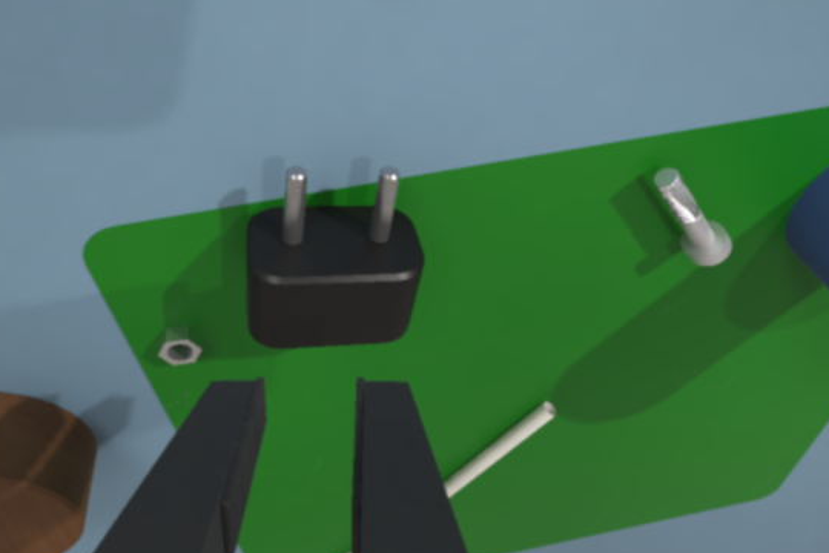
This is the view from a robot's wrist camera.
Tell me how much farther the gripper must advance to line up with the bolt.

Approximately 6.1 cm.

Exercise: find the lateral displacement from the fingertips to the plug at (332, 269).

Right: 0.2 cm.

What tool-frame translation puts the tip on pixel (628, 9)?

Right: 6.2 cm, up: 6.2 cm, forward: 4.3 cm.

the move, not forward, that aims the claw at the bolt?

Right: 9.6 cm, up: 0.5 cm.

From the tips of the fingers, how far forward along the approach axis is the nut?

Approximately 5.6 cm.

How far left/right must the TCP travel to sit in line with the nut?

Left: 4.1 cm.

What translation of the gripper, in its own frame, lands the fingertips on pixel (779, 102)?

Right: 10.8 cm, up: 4.0 cm, forward: 6.0 cm.

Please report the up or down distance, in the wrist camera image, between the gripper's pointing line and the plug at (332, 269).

Up: 1.1 cm.

